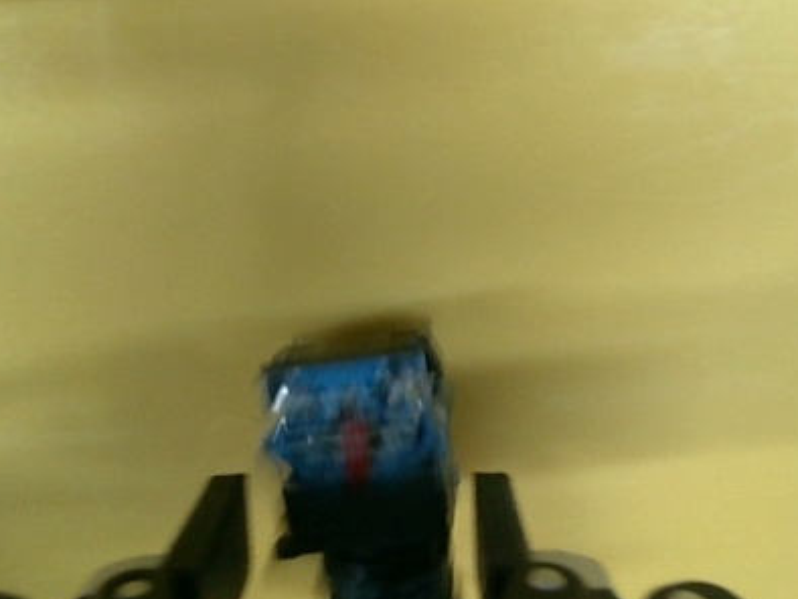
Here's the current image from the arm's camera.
tool tip to the shallow yellow plastic tray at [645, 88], in tool frame
(A) right: 5.8 centimetres, then up: 8.8 centimetres, then forward: 0.3 centimetres (B) left: 5.8 centimetres, then down: 8.8 centimetres, then forward: 0.3 centimetres (C) right: 5.8 centimetres, then down: 8.8 centimetres, then forward: 0.3 centimetres (D) left: 5.8 centimetres, then up: 8.8 centimetres, then forward: 0.3 centimetres
Answer: A
